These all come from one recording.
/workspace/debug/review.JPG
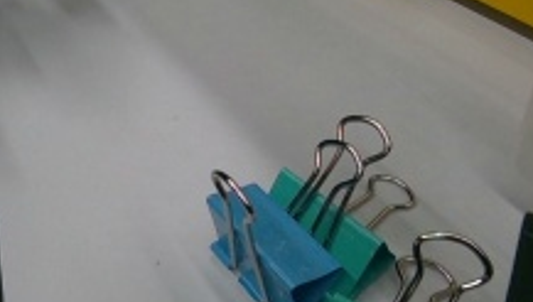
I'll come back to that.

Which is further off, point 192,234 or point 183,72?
point 183,72
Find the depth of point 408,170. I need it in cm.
20.2
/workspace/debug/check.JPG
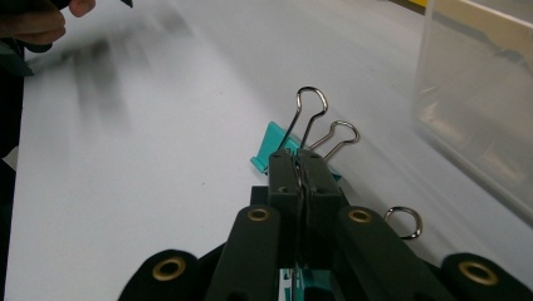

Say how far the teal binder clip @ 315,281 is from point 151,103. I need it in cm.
19.2
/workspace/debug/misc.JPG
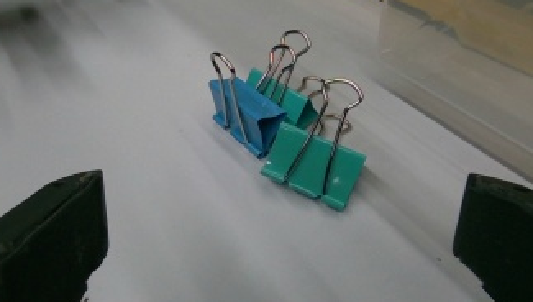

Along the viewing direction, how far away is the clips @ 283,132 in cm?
16.9
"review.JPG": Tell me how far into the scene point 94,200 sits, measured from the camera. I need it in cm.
20.5
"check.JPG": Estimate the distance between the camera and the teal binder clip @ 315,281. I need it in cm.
7.7
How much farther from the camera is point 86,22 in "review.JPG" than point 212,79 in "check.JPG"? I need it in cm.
8.2
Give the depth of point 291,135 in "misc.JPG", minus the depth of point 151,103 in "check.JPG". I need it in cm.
-5.1
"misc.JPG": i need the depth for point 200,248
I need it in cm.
16.0
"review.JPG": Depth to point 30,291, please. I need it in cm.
17.9
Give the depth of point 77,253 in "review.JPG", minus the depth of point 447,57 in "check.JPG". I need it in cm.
2.8
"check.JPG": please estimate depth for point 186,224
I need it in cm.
15.0
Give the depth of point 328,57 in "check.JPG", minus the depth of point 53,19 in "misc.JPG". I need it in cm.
-12.2
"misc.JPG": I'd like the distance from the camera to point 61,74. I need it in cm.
25.6
